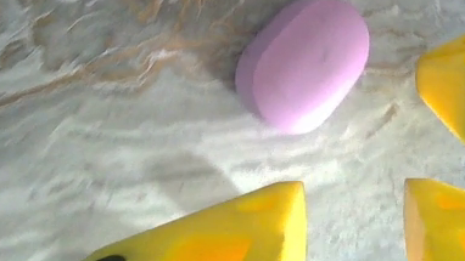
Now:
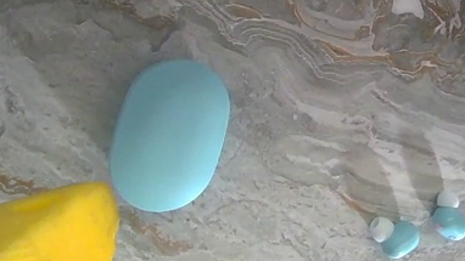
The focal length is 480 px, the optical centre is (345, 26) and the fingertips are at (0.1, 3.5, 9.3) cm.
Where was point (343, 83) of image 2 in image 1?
[7, 142]
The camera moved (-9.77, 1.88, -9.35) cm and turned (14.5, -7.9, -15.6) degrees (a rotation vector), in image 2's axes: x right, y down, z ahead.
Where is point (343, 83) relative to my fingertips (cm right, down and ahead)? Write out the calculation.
Match in image 1: (7, 142)
Lens distortion: small
With the camera's turn undone = (7, 142) rotated by (-14.5, 7.9, 15.6) degrees = (45, 174)
Disparity in x = 45 - 343 = -298 px
Pixels from centre = 45 - 345 = -300 px
Depth = (focal length · move right - pixels from centre · move ahead) / disparity = (480 · (-9.77) - (-300) · (-9.35)) / (-298) = (-4689.6 - 2805) / (-298) = -7494.6 / (-298) = 25.1 cm
Right of the camera = (x - centre x) · depth / focal length = (343 - 345) · 25.1 / 480 = -0.1 cm
Down from the camera = (y - centre y) · depth / focal length = (83 - 26) · 25.1 / 480 = 3.0 cm
Offset = (right, down, depth) - fingertips = (-0.1, 3.0, 25.1) - (0.1, 3.5, 9.3) = (-0.2, -0.5, 15.8) cm
Between the fingers? no
